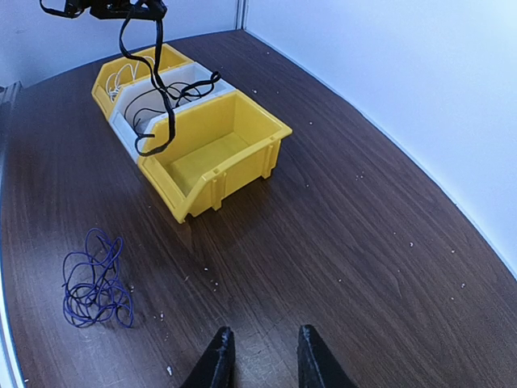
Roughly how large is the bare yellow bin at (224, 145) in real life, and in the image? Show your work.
Real size: about 18.1 cm
Edges: (156, 188), (270, 114)
Size in pixels = sqrt((270 - 156)^2 + (188 - 114)^2) = 136 px
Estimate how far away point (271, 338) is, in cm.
26.7
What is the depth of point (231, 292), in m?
0.295
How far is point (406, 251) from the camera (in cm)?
35.3
